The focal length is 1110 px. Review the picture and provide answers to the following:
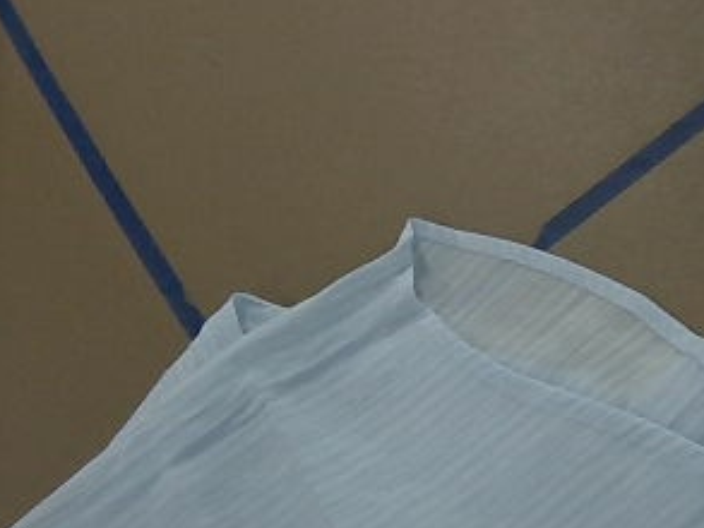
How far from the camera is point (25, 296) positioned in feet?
1.74

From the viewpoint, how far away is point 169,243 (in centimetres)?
51.0

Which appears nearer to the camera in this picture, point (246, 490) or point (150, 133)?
point (246, 490)

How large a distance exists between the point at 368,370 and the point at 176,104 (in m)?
0.19

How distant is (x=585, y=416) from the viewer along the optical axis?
1.265 ft

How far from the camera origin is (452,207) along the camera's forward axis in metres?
0.46

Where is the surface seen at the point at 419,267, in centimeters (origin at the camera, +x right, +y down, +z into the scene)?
(2.7, 0.1, 44.2)

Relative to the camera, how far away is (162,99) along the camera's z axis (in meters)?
0.55

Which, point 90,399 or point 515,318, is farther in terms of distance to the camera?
point 90,399

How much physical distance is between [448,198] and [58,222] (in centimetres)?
19.4

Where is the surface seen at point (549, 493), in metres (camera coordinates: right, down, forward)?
(0.068, 0.080, 0.379)

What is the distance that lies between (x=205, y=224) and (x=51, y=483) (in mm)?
128

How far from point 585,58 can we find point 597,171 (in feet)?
0.18

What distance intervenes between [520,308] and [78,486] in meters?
0.20

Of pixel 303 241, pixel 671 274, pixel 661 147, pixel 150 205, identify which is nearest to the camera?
pixel 671 274

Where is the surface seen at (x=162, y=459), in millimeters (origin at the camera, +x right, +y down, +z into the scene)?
(-75, 79, 452)

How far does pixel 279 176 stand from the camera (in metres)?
0.50

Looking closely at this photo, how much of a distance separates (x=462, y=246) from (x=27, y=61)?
280 mm

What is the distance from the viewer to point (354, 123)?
49.7 cm

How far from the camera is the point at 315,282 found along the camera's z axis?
467mm

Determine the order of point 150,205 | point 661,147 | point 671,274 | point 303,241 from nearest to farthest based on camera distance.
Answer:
point 671,274 → point 661,147 → point 303,241 → point 150,205

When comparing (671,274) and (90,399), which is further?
(90,399)

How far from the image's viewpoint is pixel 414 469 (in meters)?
0.40
